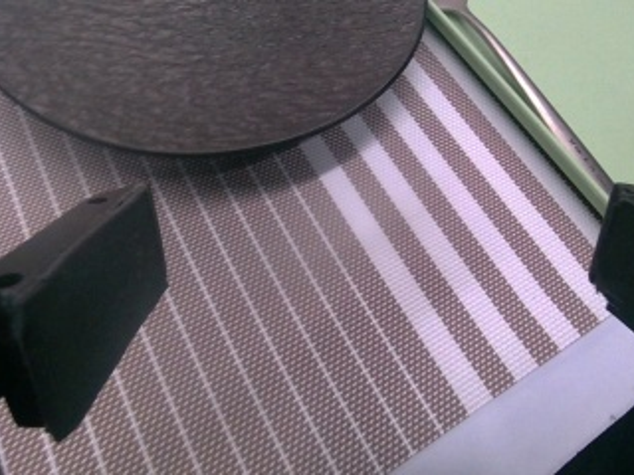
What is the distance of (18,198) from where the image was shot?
176mm

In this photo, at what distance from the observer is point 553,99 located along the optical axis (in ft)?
0.690

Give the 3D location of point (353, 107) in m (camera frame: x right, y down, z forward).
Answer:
(0.015, -0.053, 0.176)

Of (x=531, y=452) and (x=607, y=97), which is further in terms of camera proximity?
(x=607, y=97)

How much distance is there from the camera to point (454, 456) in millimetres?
143

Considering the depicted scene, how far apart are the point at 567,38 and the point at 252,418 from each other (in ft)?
0.823

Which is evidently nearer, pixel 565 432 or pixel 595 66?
pixel 565 432

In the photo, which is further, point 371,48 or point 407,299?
point 371,48

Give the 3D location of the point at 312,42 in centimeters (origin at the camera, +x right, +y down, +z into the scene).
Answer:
(-0.2, -9.3, 20.6)

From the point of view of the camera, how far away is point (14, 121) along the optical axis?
0.624 feet

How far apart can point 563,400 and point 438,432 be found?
0.164 ft

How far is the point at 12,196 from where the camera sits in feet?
0.577

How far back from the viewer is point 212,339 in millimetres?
157

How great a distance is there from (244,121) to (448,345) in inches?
4.72

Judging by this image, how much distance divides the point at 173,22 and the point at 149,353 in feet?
0.506

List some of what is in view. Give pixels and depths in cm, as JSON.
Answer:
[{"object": "plate", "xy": [187, 68], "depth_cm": 19.8}, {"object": "fork handle", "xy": [557, 125], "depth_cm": 19.8}, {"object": "mat", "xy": [327, 327], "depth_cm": 16.0}]

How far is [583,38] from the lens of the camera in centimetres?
23.0

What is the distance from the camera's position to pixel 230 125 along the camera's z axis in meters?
0.176
